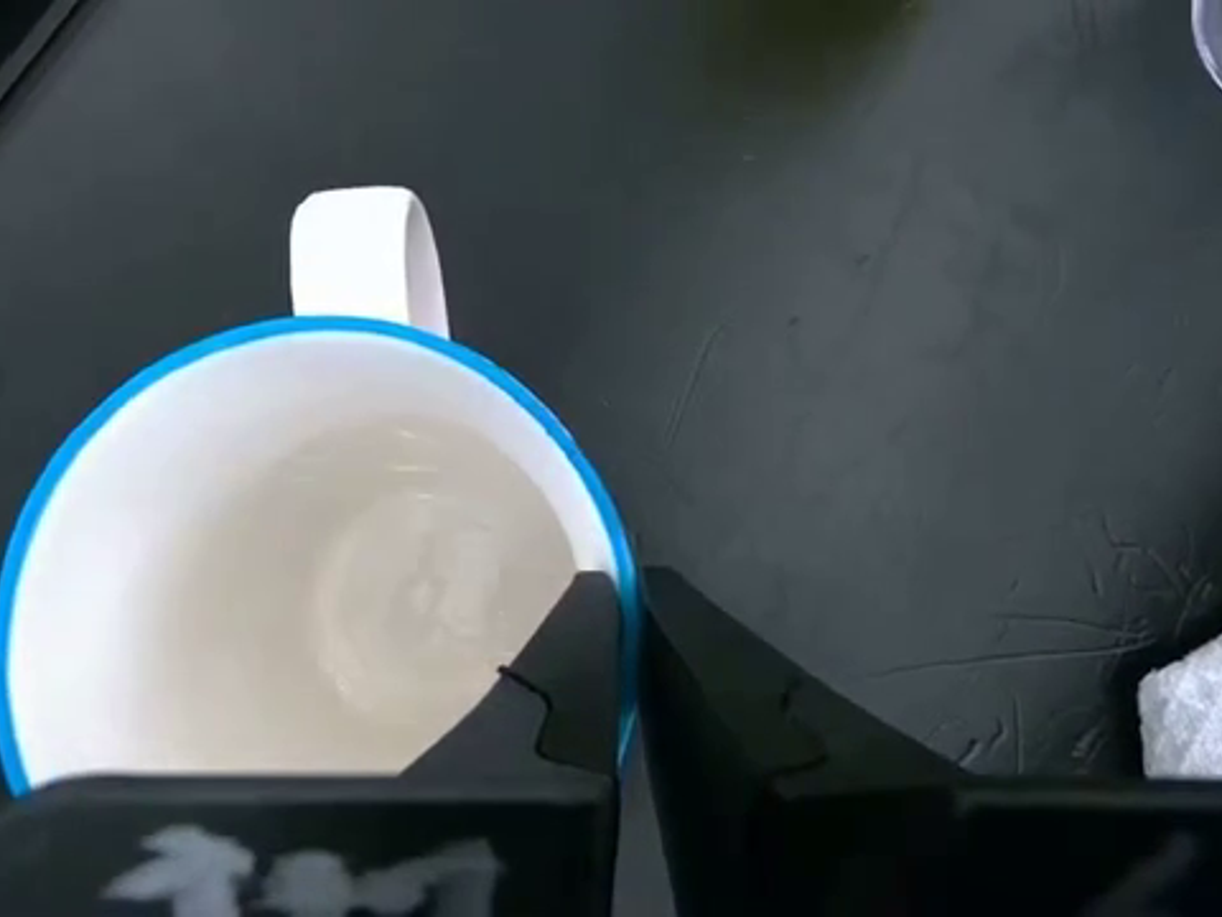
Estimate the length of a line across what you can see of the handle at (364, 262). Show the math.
Actual size ≈ 2.5 cm
Opposite edges: (291, 262), (439, 262)
Size in pixels = 439 - 291 = 148 px
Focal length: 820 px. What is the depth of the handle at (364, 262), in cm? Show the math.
Distance = focal length · actual size / size in pixels = 820 · 2.5 / 148 = 13.9 cm
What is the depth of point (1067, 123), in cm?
21.6
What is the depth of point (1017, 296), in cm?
21.1
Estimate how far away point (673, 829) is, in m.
0.084
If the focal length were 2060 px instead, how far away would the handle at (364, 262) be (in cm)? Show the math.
Distance = focal length · actual size / size in pixels = 2060 · 2.5 / 148 = 34.8 cm
